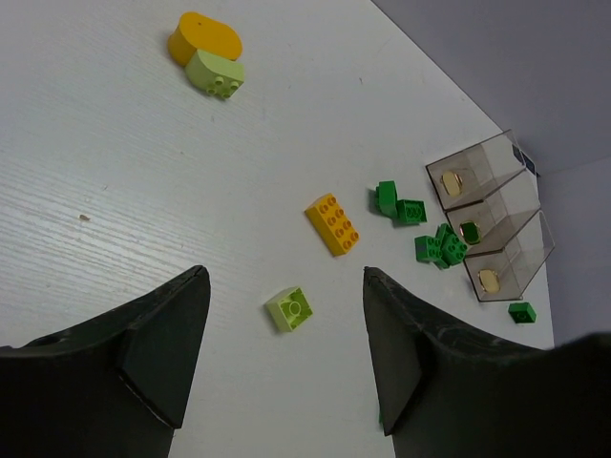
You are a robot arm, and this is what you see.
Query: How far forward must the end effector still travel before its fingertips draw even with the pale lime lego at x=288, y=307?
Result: Roughly 8.6 cm ahead of the tips.
